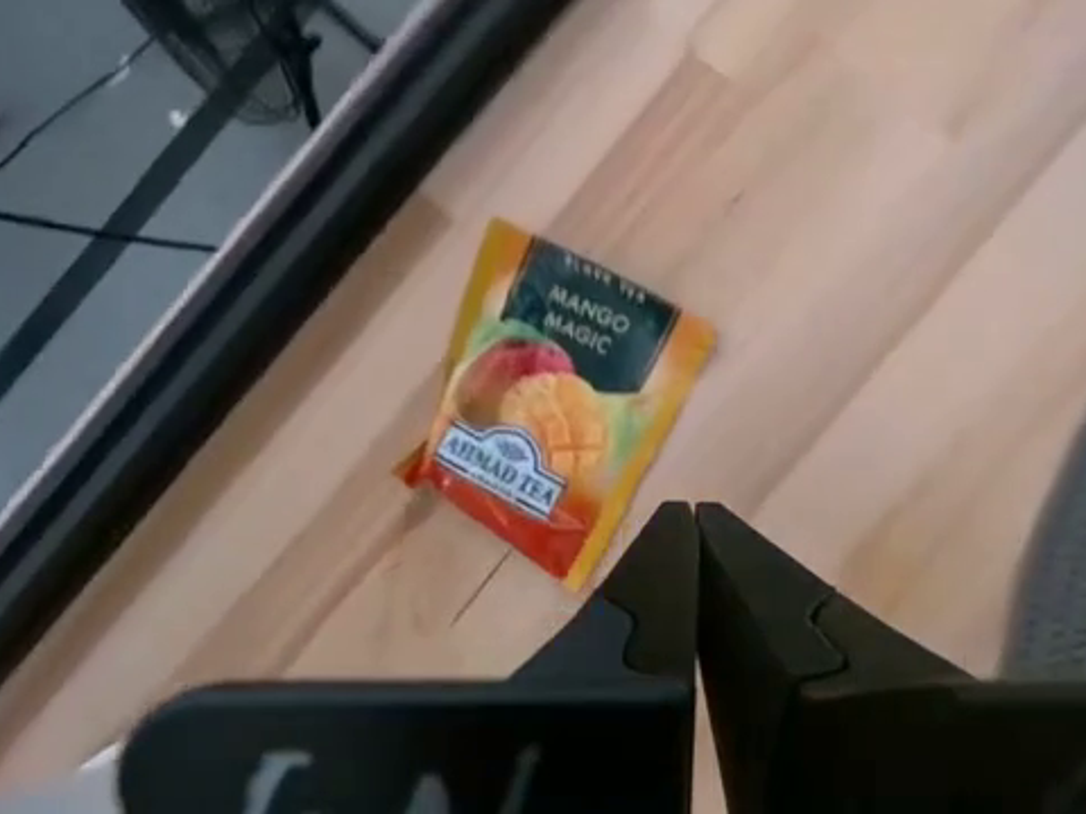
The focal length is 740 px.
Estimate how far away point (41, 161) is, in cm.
135.0
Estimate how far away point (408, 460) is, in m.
0.184
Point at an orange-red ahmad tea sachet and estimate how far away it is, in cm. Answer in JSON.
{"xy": [573, 353], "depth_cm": 18.9}
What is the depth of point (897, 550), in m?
0.171
